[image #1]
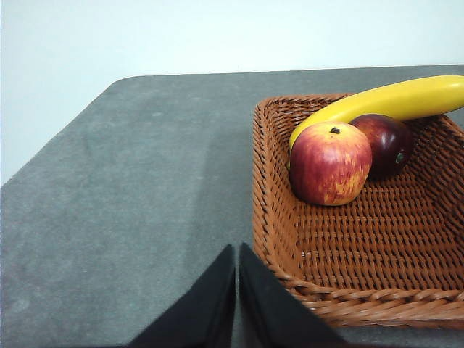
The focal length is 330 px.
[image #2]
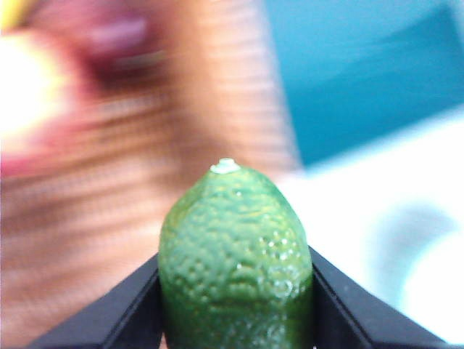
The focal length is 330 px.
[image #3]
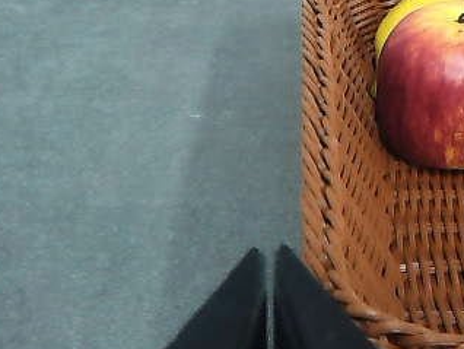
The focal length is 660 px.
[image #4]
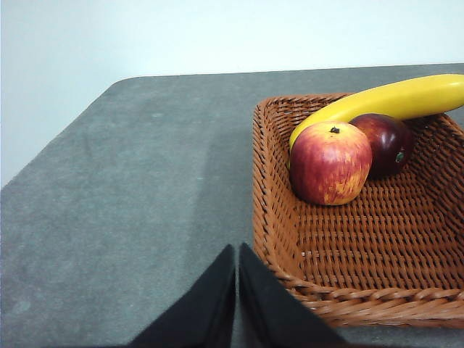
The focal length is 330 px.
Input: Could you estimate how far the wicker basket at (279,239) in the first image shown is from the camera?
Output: ~0.218 m.
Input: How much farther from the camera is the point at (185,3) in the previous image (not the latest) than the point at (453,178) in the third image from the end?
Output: 0.192 m.
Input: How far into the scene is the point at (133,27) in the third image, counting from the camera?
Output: ~0.467 m.
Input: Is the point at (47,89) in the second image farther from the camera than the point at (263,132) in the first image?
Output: No.
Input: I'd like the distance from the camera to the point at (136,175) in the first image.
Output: ~0.386 m.
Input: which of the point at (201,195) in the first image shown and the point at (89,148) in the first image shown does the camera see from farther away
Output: The point at (89,148) in the first image shown.
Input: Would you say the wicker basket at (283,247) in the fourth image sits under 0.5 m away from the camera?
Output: Yes.
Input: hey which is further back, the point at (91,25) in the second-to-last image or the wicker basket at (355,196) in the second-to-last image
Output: The point at (91,25) in the second-to-last image.
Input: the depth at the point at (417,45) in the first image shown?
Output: ~0.654 m.
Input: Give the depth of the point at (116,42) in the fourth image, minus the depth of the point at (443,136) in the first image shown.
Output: 0.343 m.
